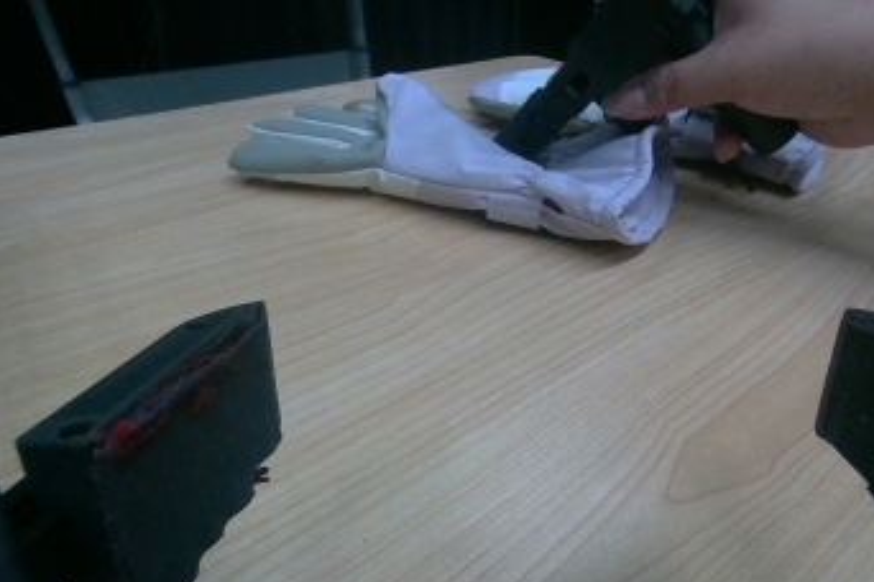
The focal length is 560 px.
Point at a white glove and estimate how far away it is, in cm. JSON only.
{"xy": [410, 154], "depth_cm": 28.5}
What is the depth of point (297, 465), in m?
0.16
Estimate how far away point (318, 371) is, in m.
0.19
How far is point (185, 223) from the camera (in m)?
0.28
